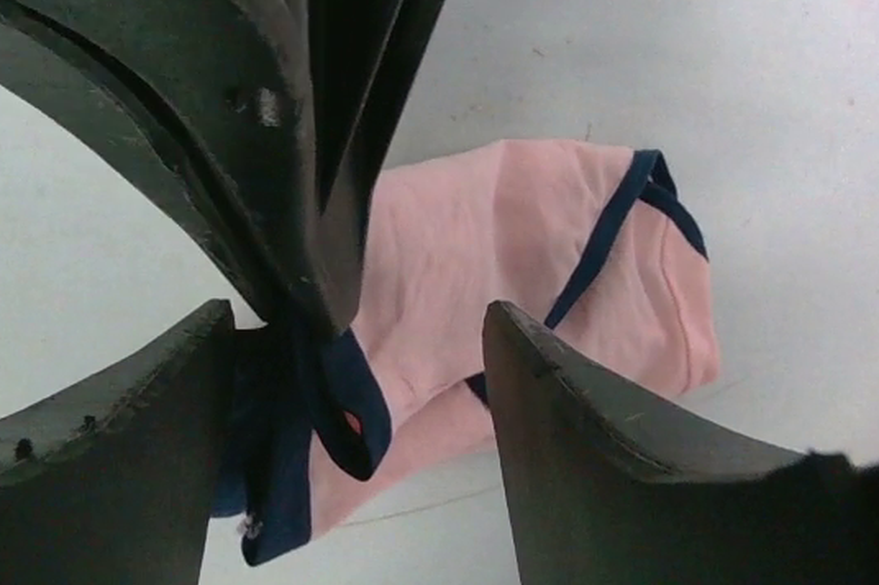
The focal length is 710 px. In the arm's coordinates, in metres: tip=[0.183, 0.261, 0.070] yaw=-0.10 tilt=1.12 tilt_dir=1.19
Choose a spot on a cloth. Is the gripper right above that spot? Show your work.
Cloth: pixel (541, 223)
Where the gripper would land: (254, 323)
Offset right in the image ≈ 0.091 m
Offset up in the image ≈ 0.034 m
Image right, in the arm's axes = (cos(yaw), sin(yaw)) = (cos(-0.10), sin(-0.10)) = (0.995, -0.100)
Image up, in the arm's axes = (-sin(yaw), cos(yaw)) = (0.100, 0.995)
Move = offset right * image right + offset up * image up = 0.091 * (0.995, -0.100) + 0.034 * (0.100, 0.995) = (0.094, 0.025) m
Goal = tip + move = (0.183, 0.261) + (0.094, 0.025) = (0.277, 0.286) m
Distance to move = sqrt(0.094^2 + 0.025^2) = 0.097 m
Lined up (within 0.02 m)? 0.097 >= 0.02, so no
